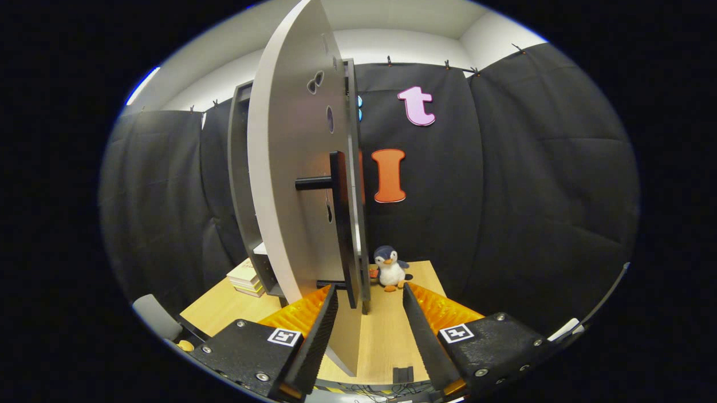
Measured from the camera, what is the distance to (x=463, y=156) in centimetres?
80.1

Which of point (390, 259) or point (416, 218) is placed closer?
point (390, 259)

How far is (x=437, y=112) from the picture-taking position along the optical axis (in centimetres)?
77.9

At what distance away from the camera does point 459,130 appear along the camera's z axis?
0.78 meters

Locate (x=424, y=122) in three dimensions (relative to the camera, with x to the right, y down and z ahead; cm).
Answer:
(31.5, -44.5, 79.6)

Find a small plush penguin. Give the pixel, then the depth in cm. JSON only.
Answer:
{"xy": [390, 269], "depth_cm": 68.7}

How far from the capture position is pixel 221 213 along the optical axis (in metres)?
1.04

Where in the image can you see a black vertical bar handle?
(340, 224)

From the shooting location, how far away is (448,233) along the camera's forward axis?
0.88m

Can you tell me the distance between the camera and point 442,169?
2.719 feet

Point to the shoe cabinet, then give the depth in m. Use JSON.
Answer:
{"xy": [240, 184], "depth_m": 0.493}

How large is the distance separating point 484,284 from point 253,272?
1238mm

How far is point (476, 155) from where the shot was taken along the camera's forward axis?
2.580ft

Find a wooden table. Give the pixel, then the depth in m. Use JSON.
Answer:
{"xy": [390, 339], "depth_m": 0.416}

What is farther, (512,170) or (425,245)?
(425,245)

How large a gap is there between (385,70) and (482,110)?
56.6 centimetres

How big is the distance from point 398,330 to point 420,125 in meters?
0.97

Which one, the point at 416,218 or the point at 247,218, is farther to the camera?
the point at 416,218

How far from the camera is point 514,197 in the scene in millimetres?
673

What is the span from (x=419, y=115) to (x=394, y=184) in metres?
0.42

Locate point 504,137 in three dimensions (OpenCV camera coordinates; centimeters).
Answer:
(70.7, -37.1, 65.8)
